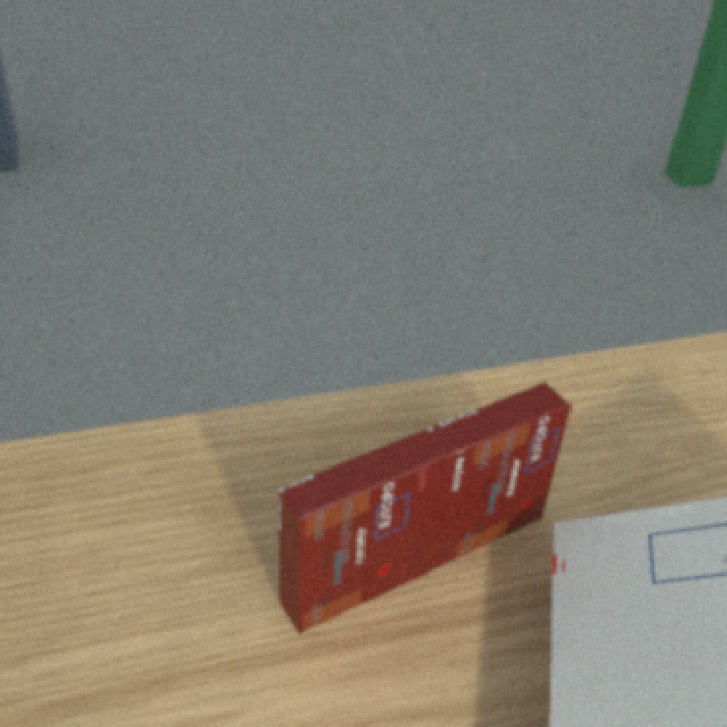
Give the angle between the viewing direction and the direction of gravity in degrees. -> 50
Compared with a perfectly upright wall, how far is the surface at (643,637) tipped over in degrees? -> 63
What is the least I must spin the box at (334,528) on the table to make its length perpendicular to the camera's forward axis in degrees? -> 31
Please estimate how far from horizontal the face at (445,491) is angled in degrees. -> 90
